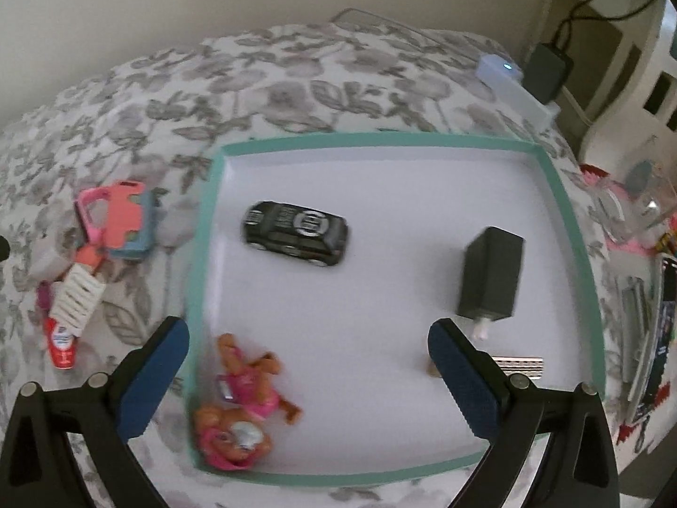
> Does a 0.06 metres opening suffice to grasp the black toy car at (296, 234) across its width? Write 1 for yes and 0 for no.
1
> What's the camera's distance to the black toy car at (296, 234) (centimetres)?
Measured from the camera, the black toy car at (296, 234) is 17.7 centimetres away.
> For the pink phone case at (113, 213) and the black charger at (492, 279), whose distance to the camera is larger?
Between the pink phone case at (113, 213) and the black charger at (492, 279), the greater distance from the camera belongs to the pink phone case.
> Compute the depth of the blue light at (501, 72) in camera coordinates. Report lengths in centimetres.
The camera sees the blue light at (501, 72) at a depth of 24.4 centimetres.
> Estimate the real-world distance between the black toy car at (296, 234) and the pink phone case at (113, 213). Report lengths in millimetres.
The 3D distance between the black toy car at (296, 234) and the pink phone case at (113, 213) comes to 155 millimetres.
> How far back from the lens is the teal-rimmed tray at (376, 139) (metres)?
The distance from the camera to the teal-rimmed tray at (376, 139) is 0.210 metres.
